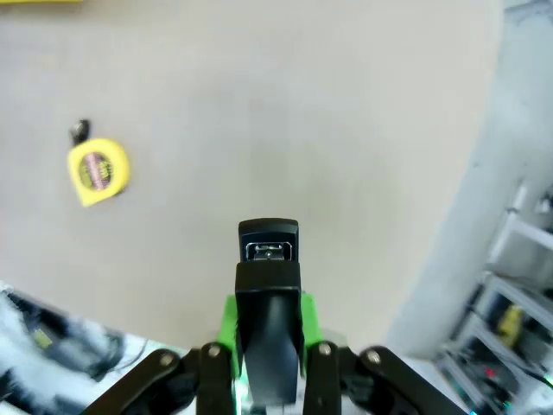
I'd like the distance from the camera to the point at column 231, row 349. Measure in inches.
4.1 in
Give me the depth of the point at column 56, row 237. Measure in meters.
0.314 m
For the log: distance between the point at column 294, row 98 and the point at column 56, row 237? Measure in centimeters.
30.6 cm
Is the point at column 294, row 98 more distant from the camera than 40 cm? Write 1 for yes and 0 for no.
0
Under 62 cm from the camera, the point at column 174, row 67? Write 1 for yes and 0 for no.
1
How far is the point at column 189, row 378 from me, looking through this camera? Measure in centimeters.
9.1 cm
